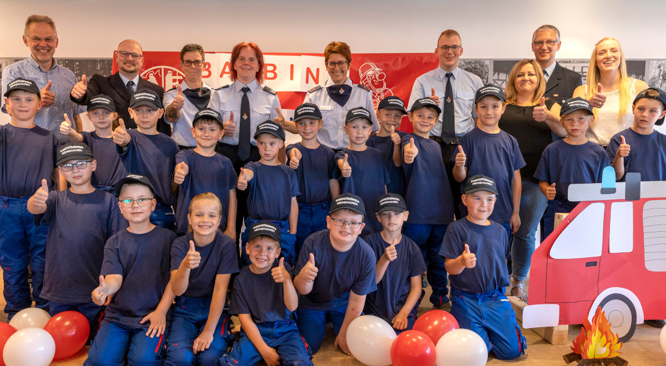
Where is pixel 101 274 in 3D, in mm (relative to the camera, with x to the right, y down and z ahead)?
(-1397, 555, 2793)

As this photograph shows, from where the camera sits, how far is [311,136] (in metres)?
3.67

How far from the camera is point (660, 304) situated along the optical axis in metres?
3.22

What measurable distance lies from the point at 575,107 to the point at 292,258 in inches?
96.7

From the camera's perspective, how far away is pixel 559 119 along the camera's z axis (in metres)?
3.83

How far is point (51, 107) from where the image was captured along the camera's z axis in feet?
13.1

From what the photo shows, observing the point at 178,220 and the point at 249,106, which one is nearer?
the point at 178,220

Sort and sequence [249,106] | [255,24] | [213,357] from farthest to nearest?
[255,24] > [249,106] > [213,357]

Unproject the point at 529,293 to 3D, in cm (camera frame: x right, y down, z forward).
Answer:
(132, 74, 309)

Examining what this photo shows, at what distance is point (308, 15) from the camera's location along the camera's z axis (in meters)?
5.59

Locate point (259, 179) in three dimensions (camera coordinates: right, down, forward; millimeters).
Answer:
(-540, -26, 3393)

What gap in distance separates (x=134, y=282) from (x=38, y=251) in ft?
3.32

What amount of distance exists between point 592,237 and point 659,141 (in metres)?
1.23

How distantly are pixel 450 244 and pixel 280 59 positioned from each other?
342 cm

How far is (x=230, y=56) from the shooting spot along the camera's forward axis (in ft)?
18.3

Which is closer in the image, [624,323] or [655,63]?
[624,323]

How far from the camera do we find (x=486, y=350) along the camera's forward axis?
2721mm

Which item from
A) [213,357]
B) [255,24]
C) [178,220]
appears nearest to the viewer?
[213,357]

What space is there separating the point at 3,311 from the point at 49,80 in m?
1.95

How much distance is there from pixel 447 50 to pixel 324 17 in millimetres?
1978

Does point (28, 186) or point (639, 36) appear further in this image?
point (639, 36)

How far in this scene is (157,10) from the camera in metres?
5.52

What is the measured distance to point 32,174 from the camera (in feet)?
11.0
